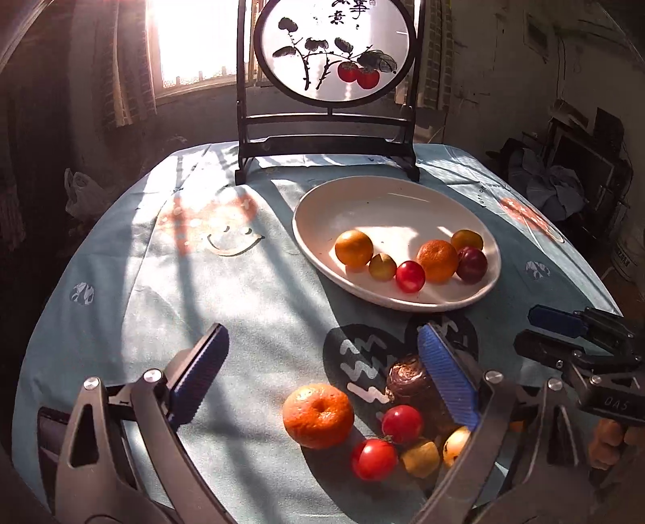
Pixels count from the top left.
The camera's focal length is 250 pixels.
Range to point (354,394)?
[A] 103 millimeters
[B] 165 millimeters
[B] 165 millimeters
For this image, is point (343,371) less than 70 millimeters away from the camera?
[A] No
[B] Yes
[A] No
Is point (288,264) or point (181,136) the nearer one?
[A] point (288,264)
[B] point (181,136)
[A] point (288,264)
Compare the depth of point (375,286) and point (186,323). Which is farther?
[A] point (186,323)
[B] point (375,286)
[B] point (375,286)
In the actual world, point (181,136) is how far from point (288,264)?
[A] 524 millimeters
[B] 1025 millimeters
[B] 1025 millimeters
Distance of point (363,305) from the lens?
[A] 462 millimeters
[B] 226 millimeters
[B] 226 millimeters
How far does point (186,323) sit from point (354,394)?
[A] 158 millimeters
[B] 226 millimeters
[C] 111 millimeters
[A] 158 millimeters
